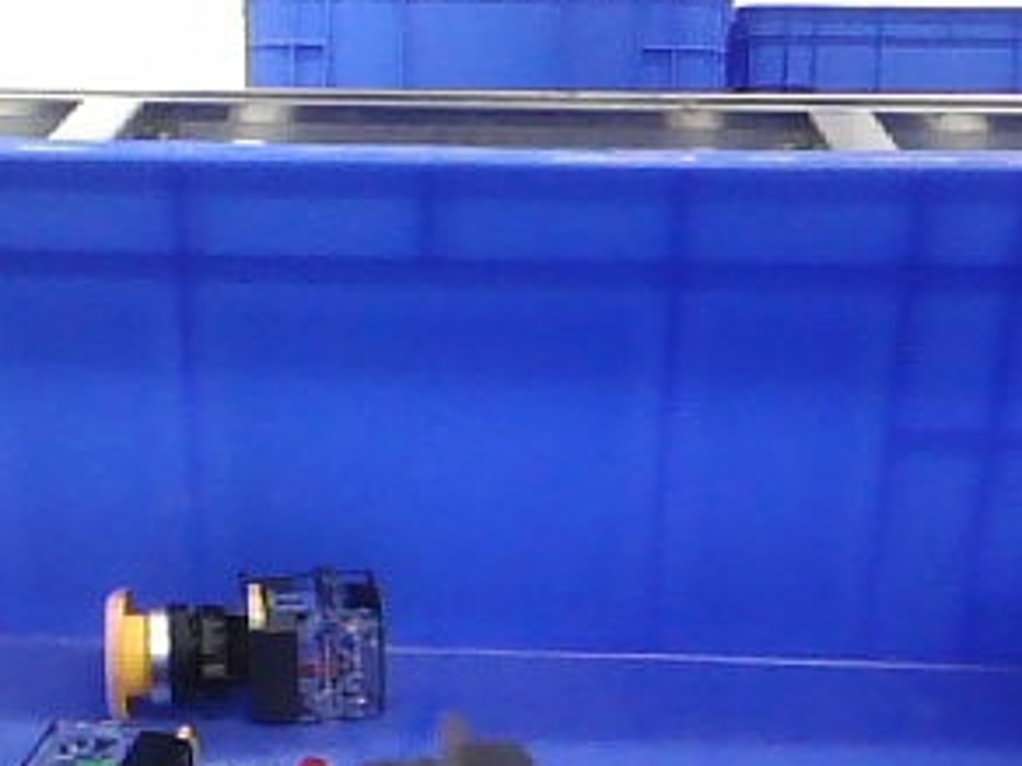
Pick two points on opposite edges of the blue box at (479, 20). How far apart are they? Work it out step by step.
Physical size ≈ 42.5 cm
Endpoints: (246, 20), (729, 20)
Apparent size = 729 - 246 = 483 px
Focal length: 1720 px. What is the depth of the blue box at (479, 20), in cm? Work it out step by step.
Distance from the camera = focal length · physical size / apparent size = 1720 · 42.5 / 483 = 151.3 cm
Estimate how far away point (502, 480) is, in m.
0.509
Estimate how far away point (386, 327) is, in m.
0.491
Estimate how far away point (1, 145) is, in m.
0.479
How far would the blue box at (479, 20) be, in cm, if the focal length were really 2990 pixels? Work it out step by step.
Distance from the camera = focal length · physical size / apparent size = 2990 · 42.5 / 483 = 263.1 cm
